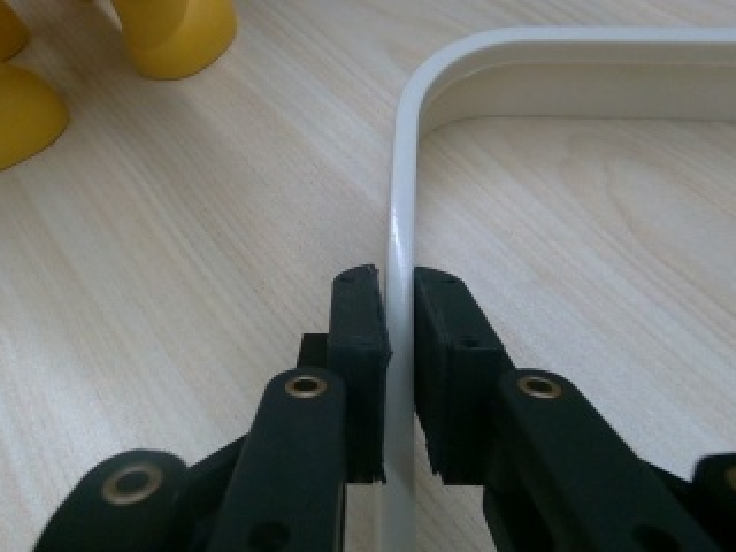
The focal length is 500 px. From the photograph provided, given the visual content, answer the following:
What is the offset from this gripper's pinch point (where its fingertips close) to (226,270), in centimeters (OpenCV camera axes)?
(-4.5, -0.8, 2.9)

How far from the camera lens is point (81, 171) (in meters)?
0.160

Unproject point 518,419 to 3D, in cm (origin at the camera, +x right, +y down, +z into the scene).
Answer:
(1.9, 1.8, 6.2)

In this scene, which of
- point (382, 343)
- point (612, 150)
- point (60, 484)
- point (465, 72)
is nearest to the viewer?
point (382, 343)

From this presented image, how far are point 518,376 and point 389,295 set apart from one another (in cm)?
3.0

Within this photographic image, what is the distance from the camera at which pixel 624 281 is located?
14.0 cm

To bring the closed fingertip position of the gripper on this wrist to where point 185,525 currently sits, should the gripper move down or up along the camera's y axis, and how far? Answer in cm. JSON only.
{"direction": "down", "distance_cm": 2.1}

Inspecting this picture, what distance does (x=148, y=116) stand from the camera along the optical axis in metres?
0.172

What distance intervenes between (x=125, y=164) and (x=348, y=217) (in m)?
0.077

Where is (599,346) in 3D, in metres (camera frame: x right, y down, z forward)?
(0.059, 0.018, 0.131)

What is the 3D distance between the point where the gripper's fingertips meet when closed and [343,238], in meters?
0.040

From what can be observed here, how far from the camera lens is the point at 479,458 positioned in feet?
0.250

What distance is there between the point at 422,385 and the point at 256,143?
11.3 cm

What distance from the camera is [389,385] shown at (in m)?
0.086

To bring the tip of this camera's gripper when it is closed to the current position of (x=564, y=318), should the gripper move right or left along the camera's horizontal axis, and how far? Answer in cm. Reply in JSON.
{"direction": "right", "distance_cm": 4.7}

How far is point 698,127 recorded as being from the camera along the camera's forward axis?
16.8 cm

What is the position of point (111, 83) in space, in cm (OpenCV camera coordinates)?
(-9.5, -7.1, 18.0)

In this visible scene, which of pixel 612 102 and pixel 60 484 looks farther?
pixel 612 102

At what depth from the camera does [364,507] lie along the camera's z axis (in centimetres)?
9.3

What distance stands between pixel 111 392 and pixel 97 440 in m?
0.012

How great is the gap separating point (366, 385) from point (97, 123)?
0.497 ft

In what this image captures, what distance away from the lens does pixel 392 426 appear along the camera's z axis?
0.273 feet

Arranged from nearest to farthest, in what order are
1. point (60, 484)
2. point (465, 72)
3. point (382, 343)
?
point (382, 343)
point (60, 484)
point (465, 72)

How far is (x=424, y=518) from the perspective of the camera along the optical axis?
0.328 ft

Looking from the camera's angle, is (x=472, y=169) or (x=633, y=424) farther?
(x=472, y=169)

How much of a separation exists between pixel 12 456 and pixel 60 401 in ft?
0.051

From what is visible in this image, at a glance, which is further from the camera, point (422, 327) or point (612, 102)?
point (612, 102)
